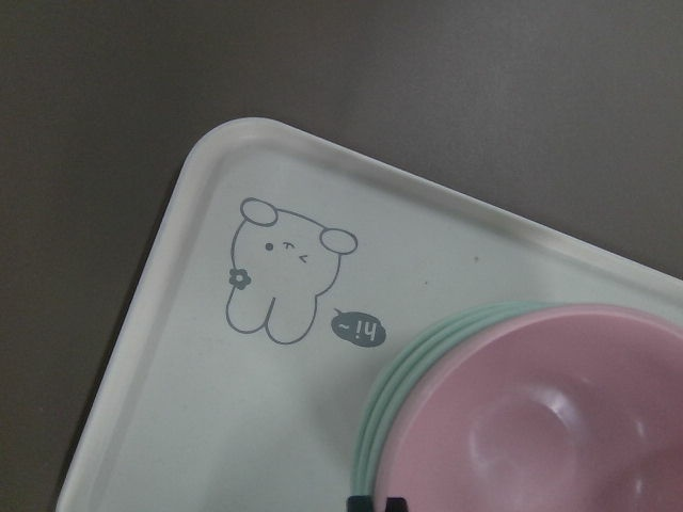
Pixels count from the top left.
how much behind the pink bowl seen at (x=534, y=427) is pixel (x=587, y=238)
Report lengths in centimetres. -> 6.3 centimetres
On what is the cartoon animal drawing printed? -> On the white tray
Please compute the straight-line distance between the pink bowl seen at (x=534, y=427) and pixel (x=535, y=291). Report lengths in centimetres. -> 7.8 centimetres
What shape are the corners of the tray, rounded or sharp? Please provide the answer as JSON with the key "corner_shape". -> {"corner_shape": "rounded"}
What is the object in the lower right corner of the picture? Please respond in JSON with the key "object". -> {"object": "pink bowl"}
